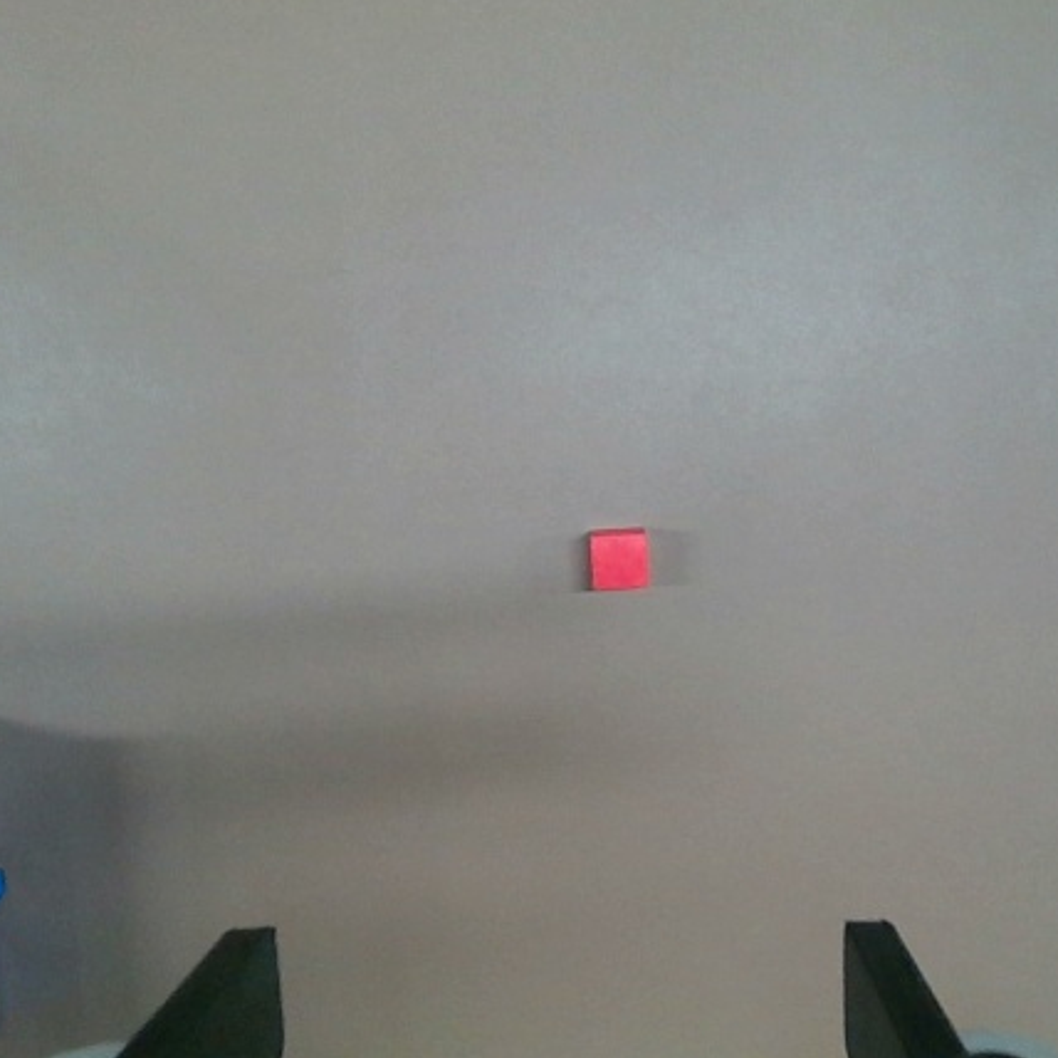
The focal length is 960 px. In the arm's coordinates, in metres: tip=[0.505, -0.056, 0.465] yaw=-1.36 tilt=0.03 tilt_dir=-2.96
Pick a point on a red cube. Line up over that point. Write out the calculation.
Red cube: pixel (616, 550)
Spot straight below the gripper: (603, 582)
Offset right in the picture ~ 0.009 m
Offset up in the picture ~ 0.020 m
Picture right, in the arm's axes = (cos(yaw), sin(yaw)) = (cos(-1.36), sin(-1.36)) = (0.209, -0.978)
Picture up, in the arm's axes = (-sin(yaw), cos(yaw)) = (0.978, 0.209)
Move = offset right * picture right + offset up * picture up = 0.009 * (0.209, -0.978) + 0.020 * (0.978, 0.209) = (0.021, -0.005) m
New position = tip + move = (0.505, -0.056) + (0.021, -0.005) = (0.526, -0.061) m
Distance to move = sqrt(0.021**2 + (-0.005)**2) = 0.022 m
Lined up to begin with (within 0.02 m)? 0.022 >= 0.02, so no
